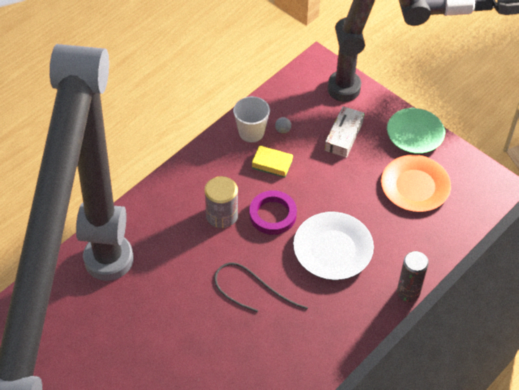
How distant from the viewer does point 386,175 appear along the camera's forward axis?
8.031 ft

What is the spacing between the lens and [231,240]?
235.3 cm

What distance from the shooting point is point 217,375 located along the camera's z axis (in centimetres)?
215.5

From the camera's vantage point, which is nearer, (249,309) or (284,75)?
(249,309)

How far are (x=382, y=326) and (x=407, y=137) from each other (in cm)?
53.2

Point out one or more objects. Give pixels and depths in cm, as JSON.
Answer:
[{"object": "plate", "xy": [416, 183], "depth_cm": 244.6}, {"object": "cup", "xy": [251, 118], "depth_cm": 253.9}]

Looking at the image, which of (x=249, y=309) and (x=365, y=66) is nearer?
(x=249, y=309)

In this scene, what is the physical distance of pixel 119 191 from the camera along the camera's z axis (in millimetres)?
3339

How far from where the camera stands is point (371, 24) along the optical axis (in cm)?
378.8

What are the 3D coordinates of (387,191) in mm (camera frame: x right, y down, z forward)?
(303, -9, 2419)

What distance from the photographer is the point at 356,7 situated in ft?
7.756

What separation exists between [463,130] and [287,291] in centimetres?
144.6

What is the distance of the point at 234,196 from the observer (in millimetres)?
2294

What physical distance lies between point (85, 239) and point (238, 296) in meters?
0.360

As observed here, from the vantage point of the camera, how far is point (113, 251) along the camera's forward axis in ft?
7.355

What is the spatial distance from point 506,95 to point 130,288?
6.035 feet

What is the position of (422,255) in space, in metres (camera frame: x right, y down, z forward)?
(0.348, 0.129, 2.174)

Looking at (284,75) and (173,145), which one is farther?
(173,145)
